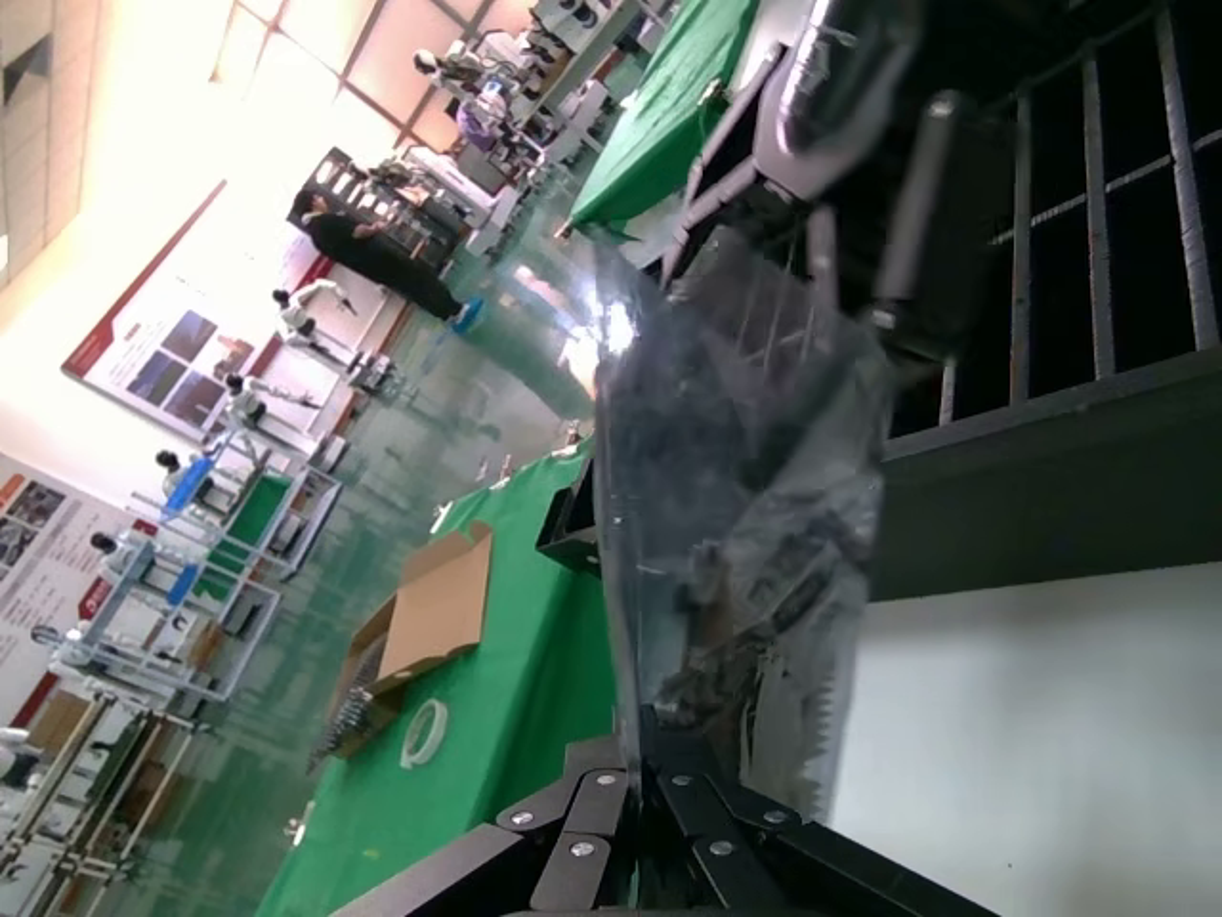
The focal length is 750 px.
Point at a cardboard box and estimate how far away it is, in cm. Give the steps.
Pixel: (430, 621)
Opposite edges: (336, 754), (491, 530)
Size in the image = sqrt((491 - 336)**2 + (754 - 530)**2) = 272 px
Real size ~ 43.9 cm
Depth = focal length * real size / size in the image = 750 * 43.9 / 272 = 121.0 cm
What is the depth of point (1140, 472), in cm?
33.0
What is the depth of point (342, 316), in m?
7.561
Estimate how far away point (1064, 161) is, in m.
0.423
